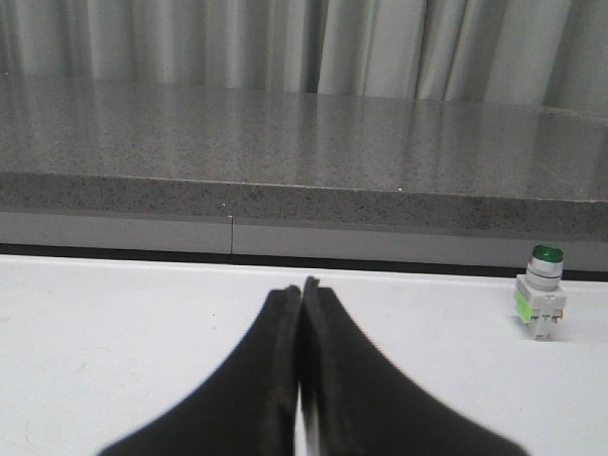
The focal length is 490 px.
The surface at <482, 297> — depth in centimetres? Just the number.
51.4
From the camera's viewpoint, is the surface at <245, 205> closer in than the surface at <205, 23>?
Yes
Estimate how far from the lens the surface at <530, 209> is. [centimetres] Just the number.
51.5
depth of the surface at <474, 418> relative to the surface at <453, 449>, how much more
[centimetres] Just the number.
30.2
